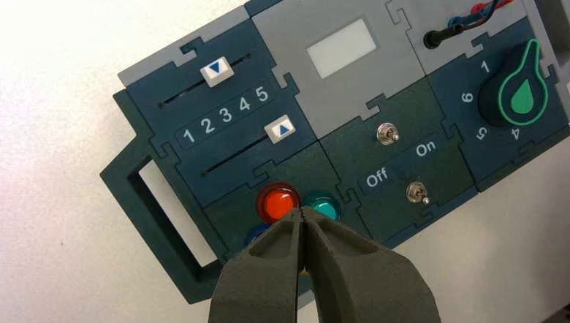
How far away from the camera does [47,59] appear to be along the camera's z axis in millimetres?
279

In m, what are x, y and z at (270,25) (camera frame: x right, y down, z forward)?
(-0.010, -0.095, 0.220)

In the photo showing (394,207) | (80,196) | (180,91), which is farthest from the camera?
(80,196)

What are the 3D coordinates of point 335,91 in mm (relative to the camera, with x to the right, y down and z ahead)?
(37, -51, 233)

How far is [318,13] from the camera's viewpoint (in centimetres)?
22.5

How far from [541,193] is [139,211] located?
17.15 inches

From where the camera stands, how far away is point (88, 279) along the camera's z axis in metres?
0.304

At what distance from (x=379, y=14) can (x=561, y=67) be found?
16.7cm

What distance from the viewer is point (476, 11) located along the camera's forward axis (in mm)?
244

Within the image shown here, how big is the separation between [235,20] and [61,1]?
0.599 feet

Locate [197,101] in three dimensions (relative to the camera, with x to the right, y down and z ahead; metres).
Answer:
(-0.060, -0.041, 0.217)

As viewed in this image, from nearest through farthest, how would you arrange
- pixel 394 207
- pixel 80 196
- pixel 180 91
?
pixel 180 91
pixel 394 207
pixel 80 196

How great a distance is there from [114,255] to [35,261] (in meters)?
0.072

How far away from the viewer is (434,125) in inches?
9.82

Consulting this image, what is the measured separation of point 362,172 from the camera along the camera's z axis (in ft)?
0.798

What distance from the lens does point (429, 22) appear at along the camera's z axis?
23.9 cm

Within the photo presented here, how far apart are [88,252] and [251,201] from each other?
19.0 cm

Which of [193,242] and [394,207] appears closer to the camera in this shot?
[394,207]

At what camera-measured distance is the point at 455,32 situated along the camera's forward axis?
230 mm

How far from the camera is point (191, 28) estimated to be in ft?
0.970

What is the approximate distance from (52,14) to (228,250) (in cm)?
26.1

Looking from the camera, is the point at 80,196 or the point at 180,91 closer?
the point at 180,91

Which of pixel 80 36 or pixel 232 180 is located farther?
pixel 80 36
